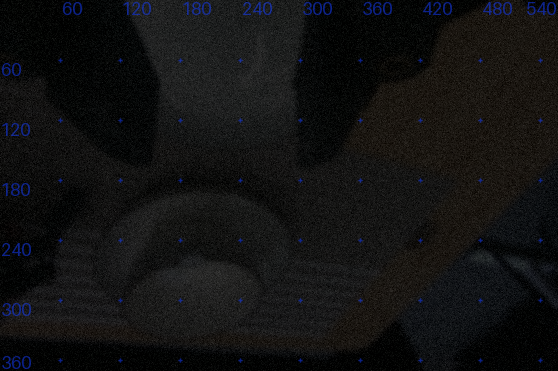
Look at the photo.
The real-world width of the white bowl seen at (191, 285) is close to 4.6 inches.
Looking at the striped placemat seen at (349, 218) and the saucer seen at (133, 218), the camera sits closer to the saucer.
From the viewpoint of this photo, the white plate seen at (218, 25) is 10.6 inches away.
